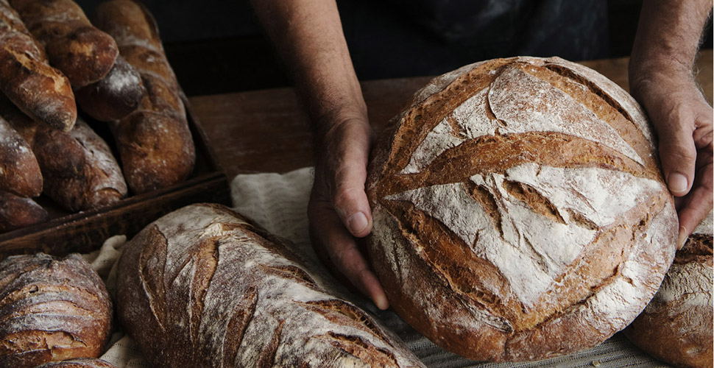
the round sourdough loaf at pixel x=520, y=210 measured width:
28.0 centimeters
